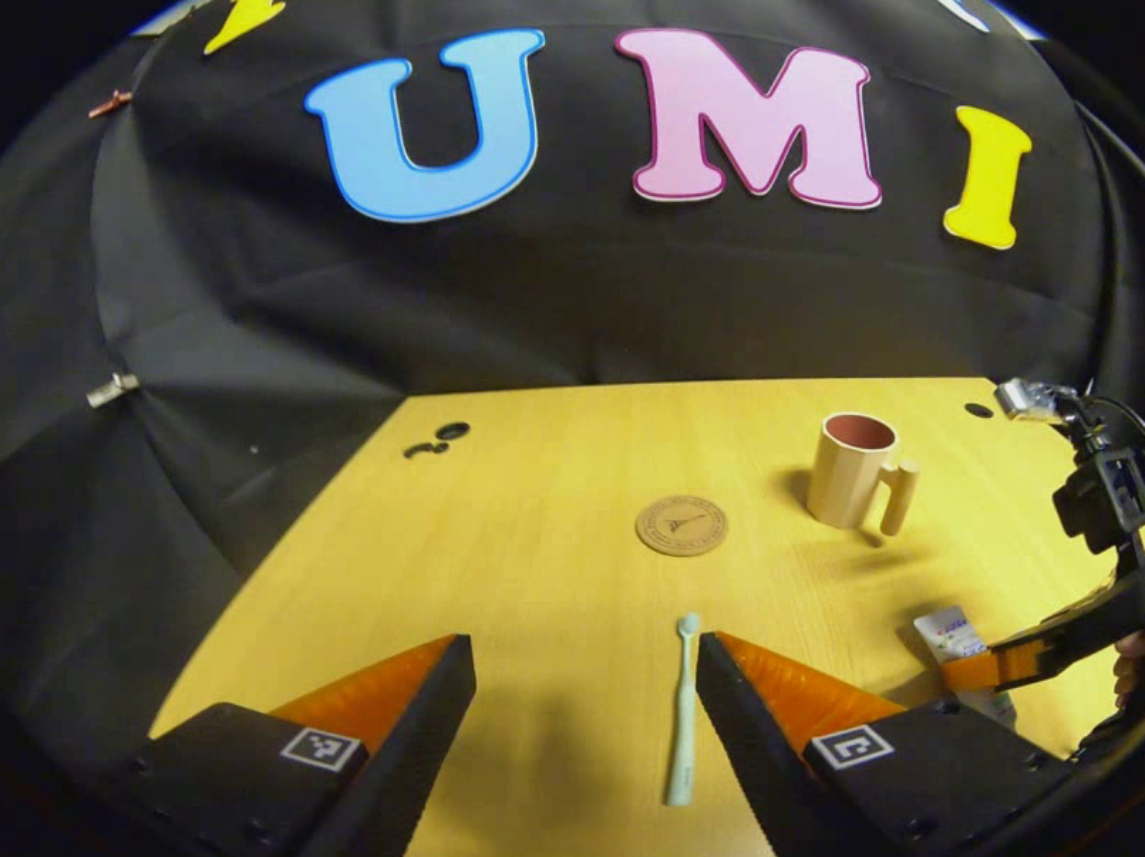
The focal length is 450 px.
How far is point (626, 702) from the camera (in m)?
0.259
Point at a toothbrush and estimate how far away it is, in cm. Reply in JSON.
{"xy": [683, 708], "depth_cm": 24.5}
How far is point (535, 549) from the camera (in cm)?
41.1
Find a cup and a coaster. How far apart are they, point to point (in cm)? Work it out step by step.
Cup: pixel (854, 471), depth ≈ 34.6 cm
Coaster: pixel (680, 525), depth ≈ 41.9 cm
Gap across the image ≈ 15.5 cm
Depth gap = 41.9 - 34.6 = 7.3 cm
Total distance = √(gap across the image² + depth gap²) = √(15.5² + 7.3²) = 17.1 cm
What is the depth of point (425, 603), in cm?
35.3
